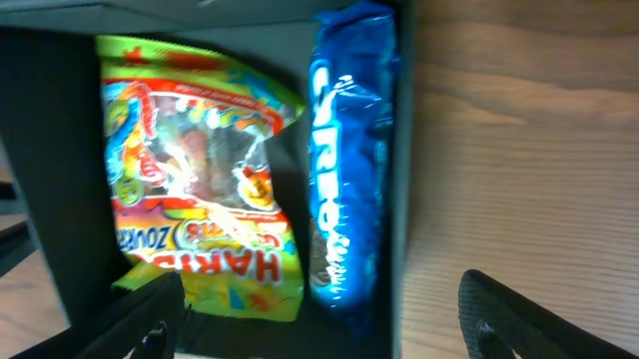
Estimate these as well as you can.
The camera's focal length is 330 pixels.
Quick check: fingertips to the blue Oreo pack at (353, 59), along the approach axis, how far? Roughly 8.5 cm.
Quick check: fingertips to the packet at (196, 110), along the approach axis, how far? Roughly 11.0 cm.
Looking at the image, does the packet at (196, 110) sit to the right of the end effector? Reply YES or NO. NO
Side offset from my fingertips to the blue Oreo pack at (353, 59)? 1.7 cm right to line up with the blue Oreo pack at (353, 59).
